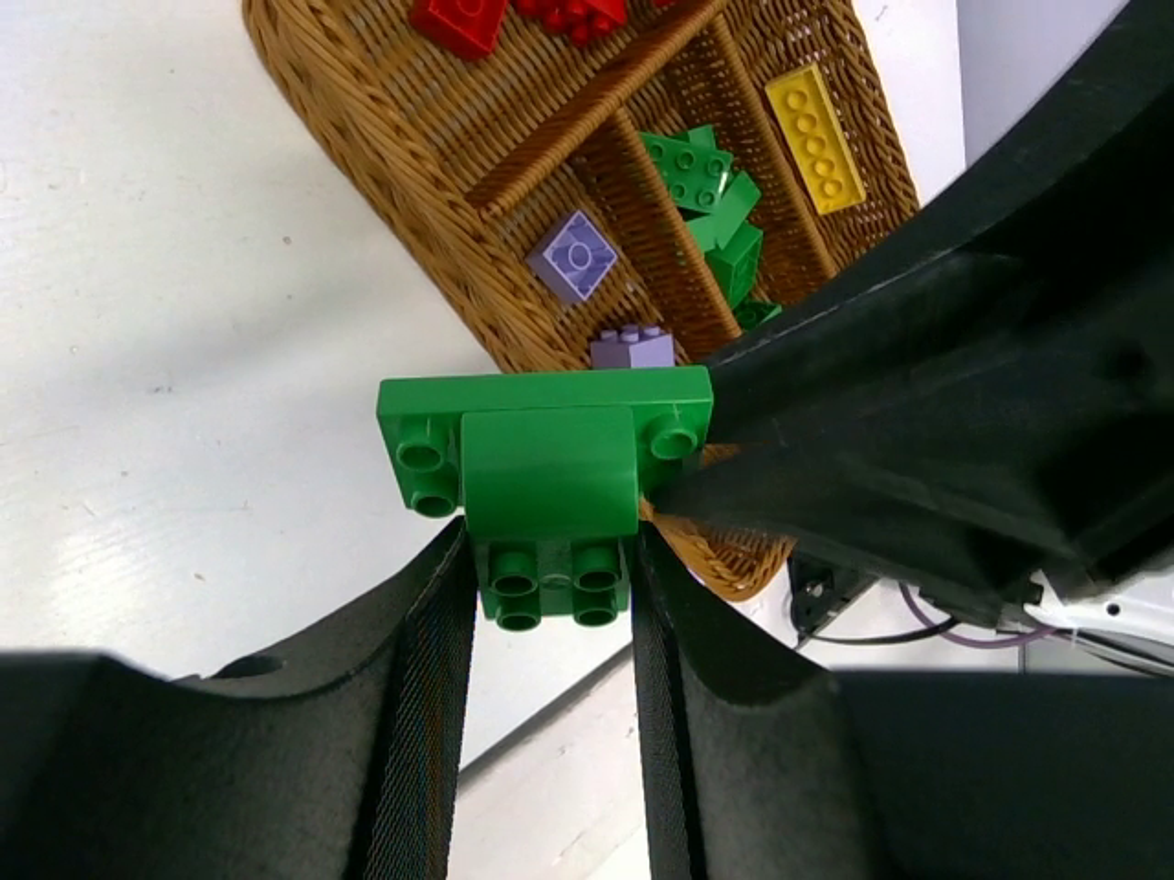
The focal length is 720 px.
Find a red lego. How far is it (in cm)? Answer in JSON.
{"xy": [463, 26], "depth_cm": 30.0}
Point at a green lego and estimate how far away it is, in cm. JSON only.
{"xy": [694, 173], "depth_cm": 37.5}
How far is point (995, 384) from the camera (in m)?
0.119
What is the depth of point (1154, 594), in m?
0.405
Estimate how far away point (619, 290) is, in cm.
39.9
